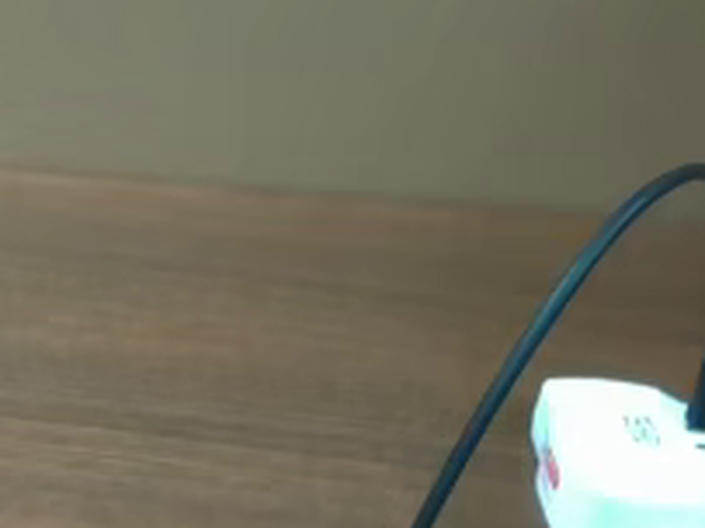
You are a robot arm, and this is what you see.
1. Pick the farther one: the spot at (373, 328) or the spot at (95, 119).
spot at (95, 119)
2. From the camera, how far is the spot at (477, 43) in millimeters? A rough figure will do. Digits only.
611
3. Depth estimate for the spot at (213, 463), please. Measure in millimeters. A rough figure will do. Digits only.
410
